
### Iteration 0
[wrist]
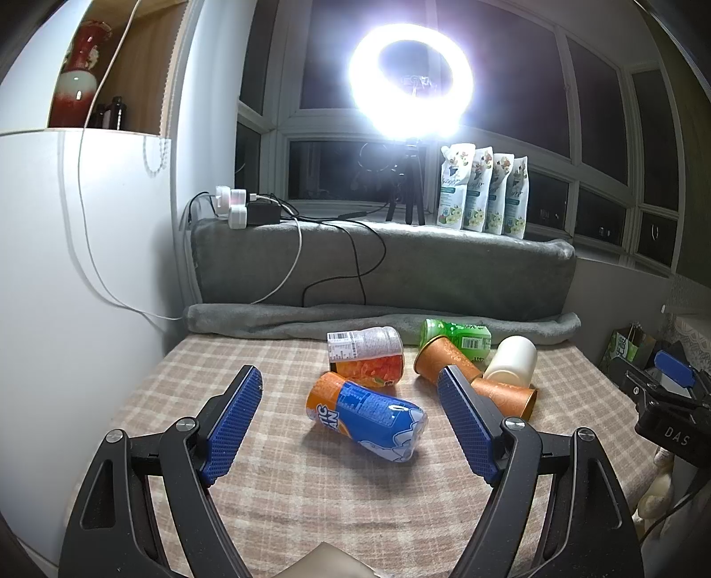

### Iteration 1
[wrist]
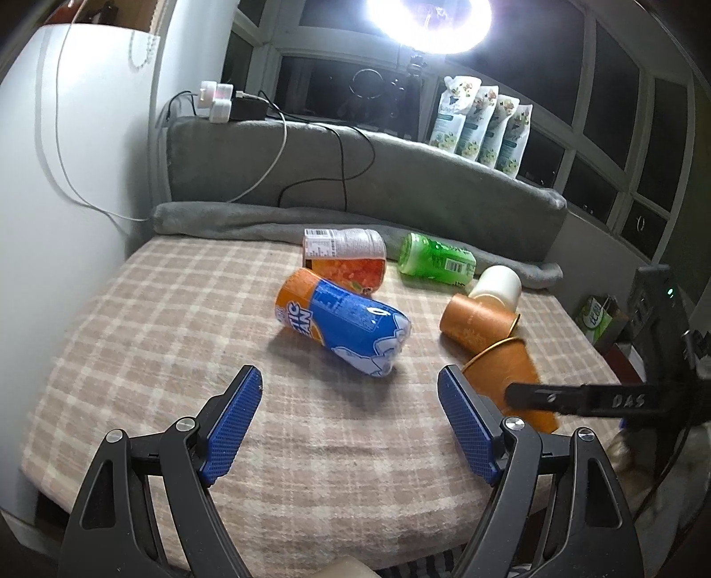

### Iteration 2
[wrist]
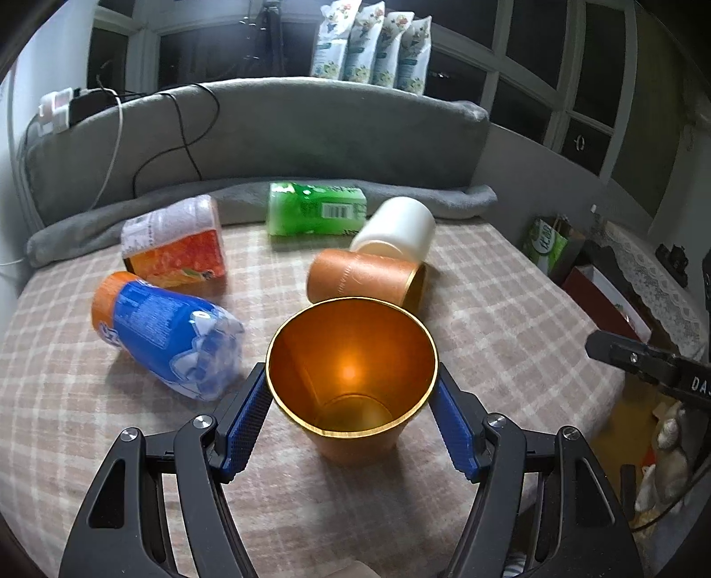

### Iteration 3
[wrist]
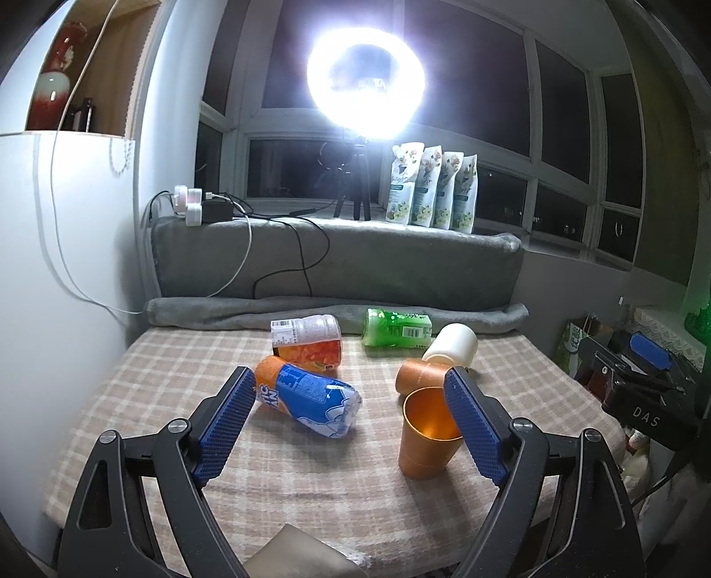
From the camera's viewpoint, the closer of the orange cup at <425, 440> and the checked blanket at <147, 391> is the orange cup.
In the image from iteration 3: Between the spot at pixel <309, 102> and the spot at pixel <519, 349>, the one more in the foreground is the spot at pixel <519, 349>.
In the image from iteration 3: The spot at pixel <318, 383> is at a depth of 11.5 inches.
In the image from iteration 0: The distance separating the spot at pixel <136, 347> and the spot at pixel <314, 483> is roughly 15.3 inches.
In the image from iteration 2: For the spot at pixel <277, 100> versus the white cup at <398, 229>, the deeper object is the spot at pixel <277, 100>.
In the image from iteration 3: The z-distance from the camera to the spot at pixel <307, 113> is 40.8 inches.
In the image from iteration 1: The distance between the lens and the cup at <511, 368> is 7.2 inches.
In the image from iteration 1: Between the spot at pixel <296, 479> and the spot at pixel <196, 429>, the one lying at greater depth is the spot at pixel <296, 479>.
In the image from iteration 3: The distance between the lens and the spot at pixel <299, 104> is 40.5 inches.
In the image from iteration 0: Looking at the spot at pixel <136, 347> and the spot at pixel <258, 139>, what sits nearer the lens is the spot at pixel <136, 347>.
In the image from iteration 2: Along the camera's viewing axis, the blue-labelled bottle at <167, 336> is 5.3 inches out.
